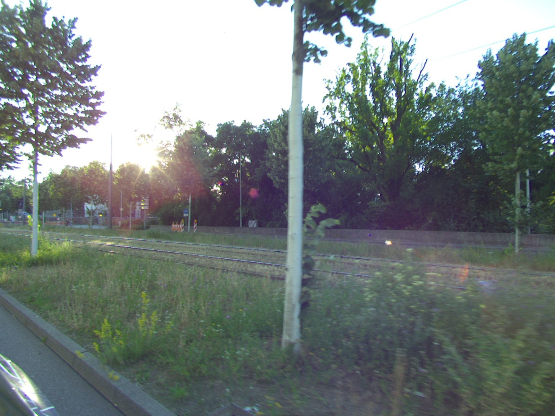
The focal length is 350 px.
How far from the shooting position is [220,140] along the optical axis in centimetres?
4021

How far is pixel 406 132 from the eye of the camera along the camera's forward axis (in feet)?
80.2

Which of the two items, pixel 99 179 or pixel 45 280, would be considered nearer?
pixel 45 280

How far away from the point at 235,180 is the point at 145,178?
11.3 m

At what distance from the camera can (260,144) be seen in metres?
34.6

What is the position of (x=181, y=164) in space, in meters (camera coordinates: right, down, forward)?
(-6.69, -2.94, 24.56)

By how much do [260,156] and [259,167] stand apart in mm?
2654

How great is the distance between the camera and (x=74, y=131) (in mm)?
10054

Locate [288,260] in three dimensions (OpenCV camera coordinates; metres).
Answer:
(0.36, 1.59, 10.76)

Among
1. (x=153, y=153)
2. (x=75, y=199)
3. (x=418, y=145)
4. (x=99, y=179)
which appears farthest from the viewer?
(x=153, y=153)

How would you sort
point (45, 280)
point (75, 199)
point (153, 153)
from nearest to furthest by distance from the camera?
point (45, 280), point (75, 199), point (153, 153)

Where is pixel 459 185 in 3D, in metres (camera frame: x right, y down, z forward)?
(12.71, -1.54, 23.66)

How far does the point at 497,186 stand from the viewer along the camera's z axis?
72.7ft

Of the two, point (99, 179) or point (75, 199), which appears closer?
point (99, 179)

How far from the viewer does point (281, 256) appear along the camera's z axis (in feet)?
39.4

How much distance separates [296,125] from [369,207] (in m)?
25.3

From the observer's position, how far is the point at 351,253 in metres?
12.5

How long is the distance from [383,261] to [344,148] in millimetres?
19214

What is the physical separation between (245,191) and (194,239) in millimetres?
20189

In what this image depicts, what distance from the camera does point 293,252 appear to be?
45.6 feet

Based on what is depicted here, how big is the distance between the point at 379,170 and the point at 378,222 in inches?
173

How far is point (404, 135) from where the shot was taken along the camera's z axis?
24.6 metres

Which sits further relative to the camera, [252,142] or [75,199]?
[75,199]
